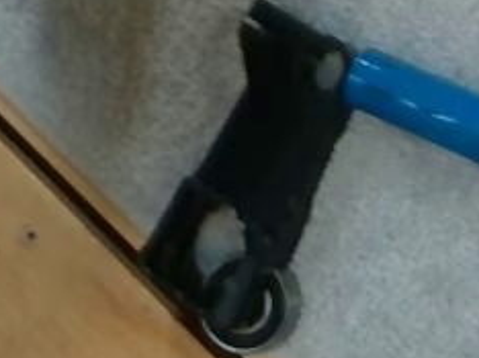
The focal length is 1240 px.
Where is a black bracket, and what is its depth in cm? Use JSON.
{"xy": [260, 191], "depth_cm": 37.5}
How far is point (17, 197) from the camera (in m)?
0.421
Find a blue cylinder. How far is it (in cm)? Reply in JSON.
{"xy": [449, 115], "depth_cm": 35.1}
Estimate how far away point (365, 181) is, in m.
0.377
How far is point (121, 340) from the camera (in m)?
0.407
